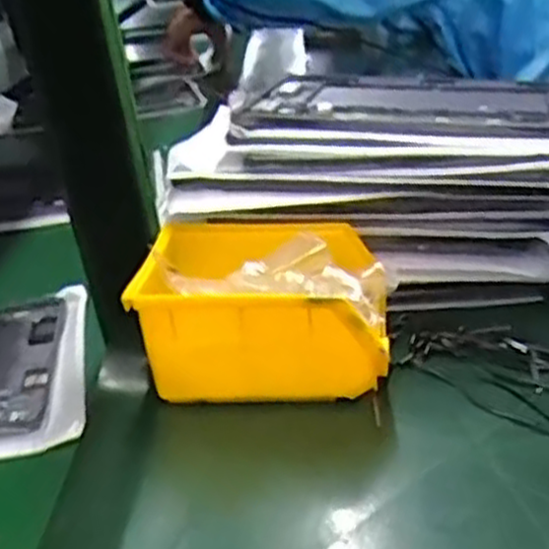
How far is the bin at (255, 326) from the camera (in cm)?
47.4
